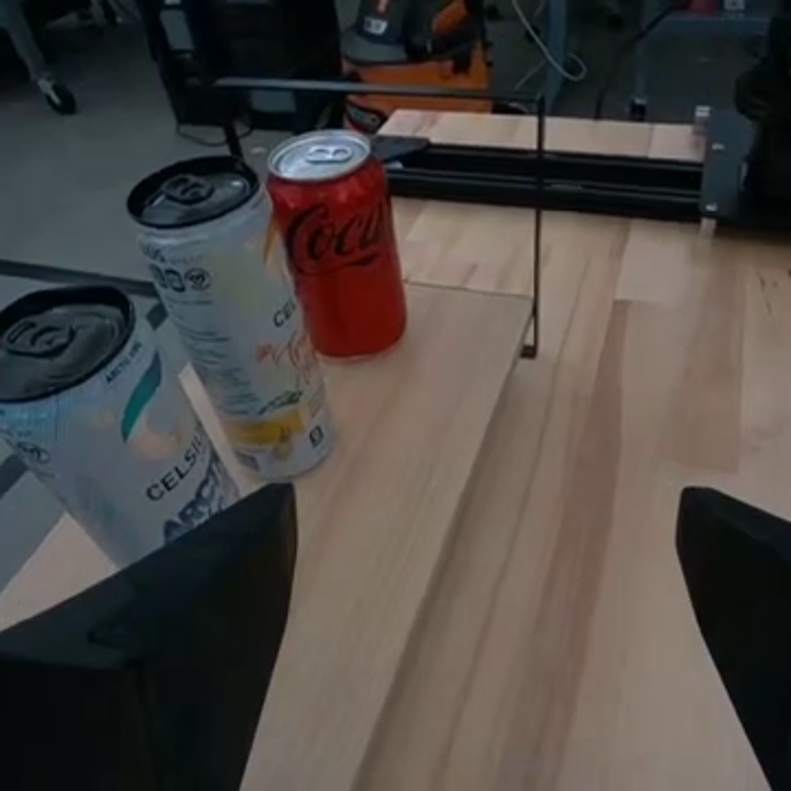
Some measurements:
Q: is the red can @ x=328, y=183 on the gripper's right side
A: nope
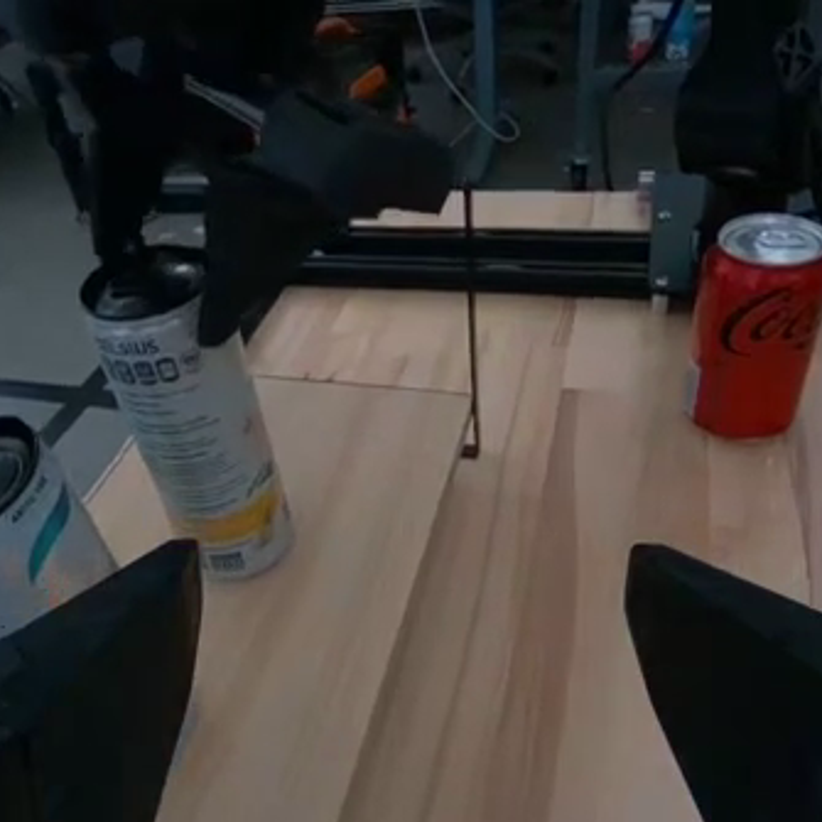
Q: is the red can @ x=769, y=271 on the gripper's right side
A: yep
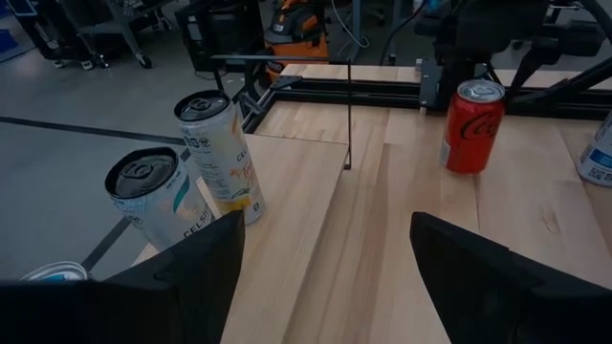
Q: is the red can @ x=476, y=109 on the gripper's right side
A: yep
